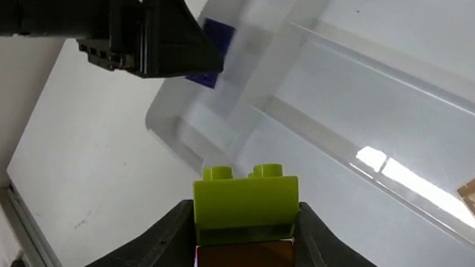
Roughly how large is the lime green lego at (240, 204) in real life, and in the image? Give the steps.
Real span ≈ 3.2 cm
Endpoints: (193, 206), (297, 202)
Apparent span = √((297 - 193)² + (206 - 202)²) = 104 px
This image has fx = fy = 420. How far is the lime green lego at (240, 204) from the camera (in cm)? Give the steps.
Distance = focal length × real span / apparent span = 420 × 3.2 / 104 = 12.9 cm
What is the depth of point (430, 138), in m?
0.305
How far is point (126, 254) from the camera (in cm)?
9.4
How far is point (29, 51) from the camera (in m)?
0.682
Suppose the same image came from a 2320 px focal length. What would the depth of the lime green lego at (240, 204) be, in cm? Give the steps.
Distance = focal length × real span / apparent span = 2320 × 3.2 / 104 = 71.4 cm
